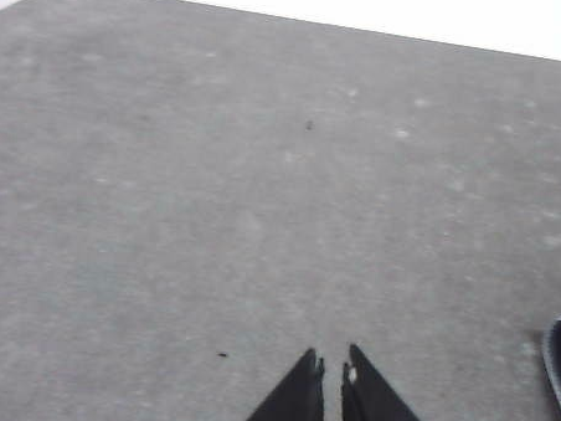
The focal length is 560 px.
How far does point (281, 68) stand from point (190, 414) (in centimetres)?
40.7

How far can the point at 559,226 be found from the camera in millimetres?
373

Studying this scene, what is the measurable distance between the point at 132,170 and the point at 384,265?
180mm

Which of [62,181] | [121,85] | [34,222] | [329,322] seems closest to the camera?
[329,322]

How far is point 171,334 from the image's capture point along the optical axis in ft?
0.881

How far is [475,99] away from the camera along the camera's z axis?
1.811 feet

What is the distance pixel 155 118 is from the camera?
0.454m

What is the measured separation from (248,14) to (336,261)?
0.480 meters

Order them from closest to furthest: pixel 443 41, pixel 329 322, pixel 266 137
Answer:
pixel 329 322, pixel 266 137, pixel 443 41

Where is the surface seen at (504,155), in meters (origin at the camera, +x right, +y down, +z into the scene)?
(0.185, -0.045, 0.454)

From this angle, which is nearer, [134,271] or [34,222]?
[134,271]

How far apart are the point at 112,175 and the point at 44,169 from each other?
4.2 cm

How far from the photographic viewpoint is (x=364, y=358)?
0.132 m

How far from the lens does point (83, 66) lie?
0.525 metres

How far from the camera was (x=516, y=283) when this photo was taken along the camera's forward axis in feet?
1.045

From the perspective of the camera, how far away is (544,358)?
26.8 centimetres

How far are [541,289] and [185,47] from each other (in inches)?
16.80

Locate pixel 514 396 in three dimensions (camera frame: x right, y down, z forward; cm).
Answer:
(10.8, 8.6, 25.0)

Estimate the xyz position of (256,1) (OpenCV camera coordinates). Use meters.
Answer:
(-0.029, -0.260, 0.722)

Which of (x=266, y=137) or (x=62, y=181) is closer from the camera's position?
(x=62, y=181)

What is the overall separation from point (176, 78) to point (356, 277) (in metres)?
0.295

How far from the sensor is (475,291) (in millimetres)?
310

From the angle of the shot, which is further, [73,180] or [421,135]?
[421,135]
